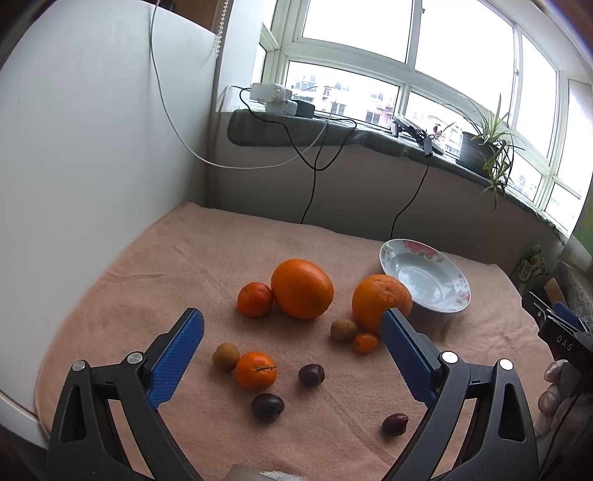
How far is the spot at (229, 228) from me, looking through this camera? 39 cm.
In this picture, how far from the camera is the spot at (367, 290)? 25 cm.
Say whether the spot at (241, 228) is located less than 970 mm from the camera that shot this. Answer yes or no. Yes.
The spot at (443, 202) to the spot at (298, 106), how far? 46 cm.
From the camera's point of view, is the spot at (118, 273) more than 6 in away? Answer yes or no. Yes.
